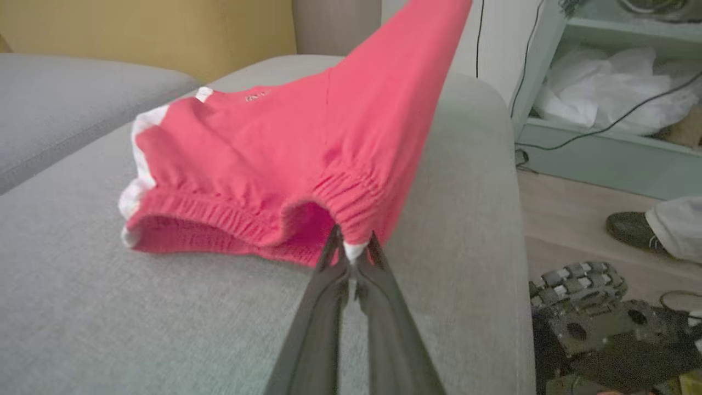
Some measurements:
[request] I want to know how far the point at (469, 278) is from the camera. Report lengths in meters. A rough figure will do. Number only.
[reply] 0.18
[request] Given 0.1 m, is the point at (237, 190) nearer the camera than that?
[reply] no
[request] Of the point at (170, 64) and the point at (275, 154), which has the smaller depth?
[reply] point at (275, 154)
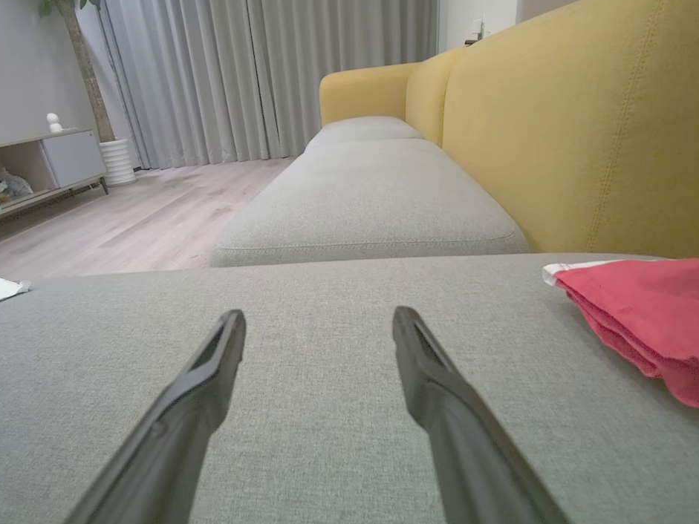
[request] I want to know how far the point at (235, 430) is from the camera. Report lengths in meters. A rough figure will do. Number only.
[reply] 0.21
[request] Given 0.08 m, is the point at (316, 479) nearer the camera than that?
[reply] no
[request] Of the point at (73, 70) and the point at (404, 478), which has the smaller depth?
[reply] point at (404, 478)
